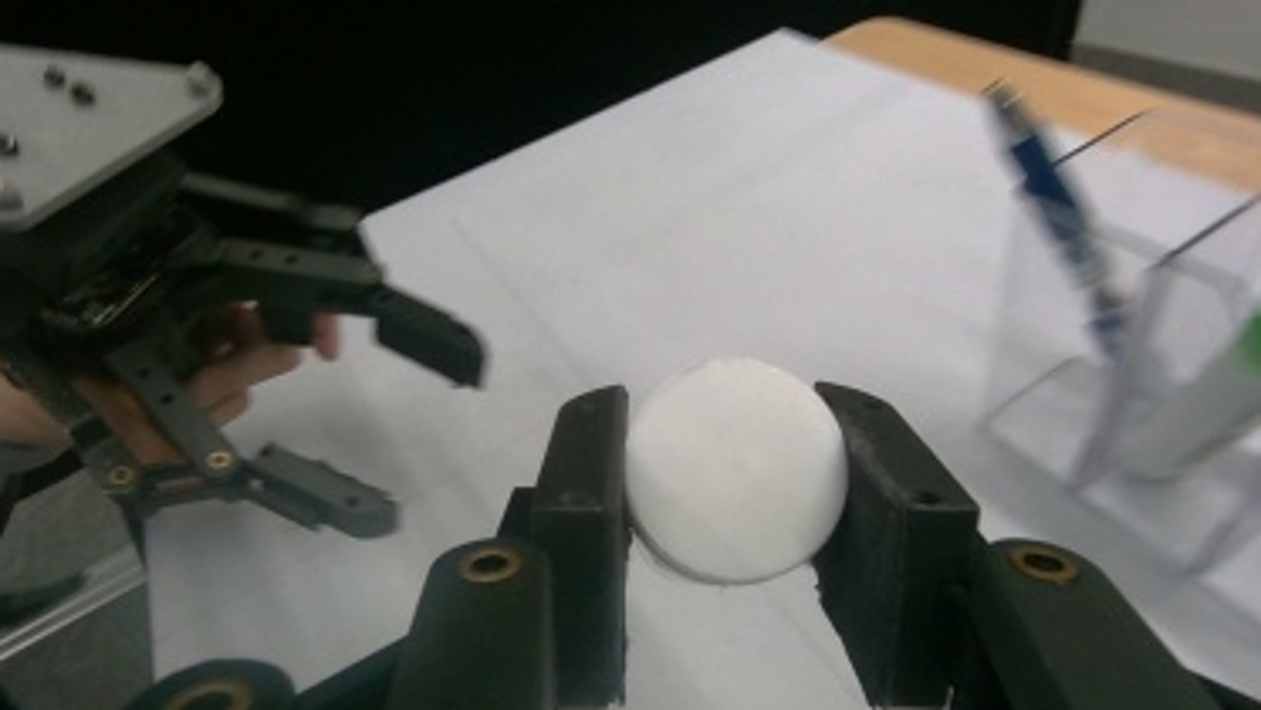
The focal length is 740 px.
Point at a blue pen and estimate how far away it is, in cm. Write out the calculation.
Pixel: (1059, 211)
Endpoints: (1000, 82), (1121, 342)
Apparent size = √((1121 - 1000)² + (342 - 82)²) = 287 px
Physical size ≈ 7.7 cm
Distance = focal length × physical size / apparent size = 740 × 7.7 / 287 = 19.9 cm
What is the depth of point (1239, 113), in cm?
141.3
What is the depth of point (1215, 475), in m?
0.20
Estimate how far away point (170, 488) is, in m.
0.19
